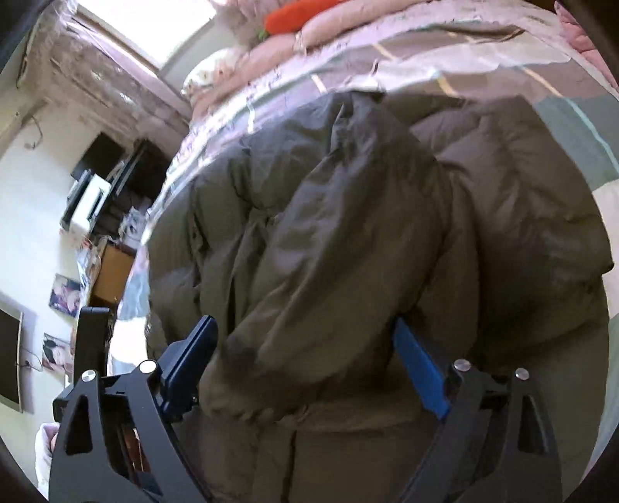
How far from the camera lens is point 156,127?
4.792 ft

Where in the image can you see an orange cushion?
[298, 15]

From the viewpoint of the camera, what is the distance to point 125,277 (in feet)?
3.84

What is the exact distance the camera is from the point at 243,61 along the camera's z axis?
1.02 m

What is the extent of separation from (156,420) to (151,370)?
0.085 ft

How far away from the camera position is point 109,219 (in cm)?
136.2

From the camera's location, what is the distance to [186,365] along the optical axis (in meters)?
0.08

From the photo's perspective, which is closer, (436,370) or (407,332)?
(436,370)

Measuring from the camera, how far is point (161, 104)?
139.4cm

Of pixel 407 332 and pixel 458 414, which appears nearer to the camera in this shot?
pixel 458 414

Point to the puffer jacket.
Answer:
[347, 233]

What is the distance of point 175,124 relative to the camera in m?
1.55

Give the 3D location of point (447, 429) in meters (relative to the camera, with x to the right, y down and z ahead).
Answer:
(0.037, 0.047, 0.041)

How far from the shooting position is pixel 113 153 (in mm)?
1543

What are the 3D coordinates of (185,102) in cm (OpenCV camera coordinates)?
(-101.8, -125.4, 152.2)

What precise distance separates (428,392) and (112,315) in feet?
5.12

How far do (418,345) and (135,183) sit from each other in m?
2.34

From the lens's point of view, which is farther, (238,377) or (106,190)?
(106,190)

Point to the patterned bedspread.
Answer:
(445, 62)
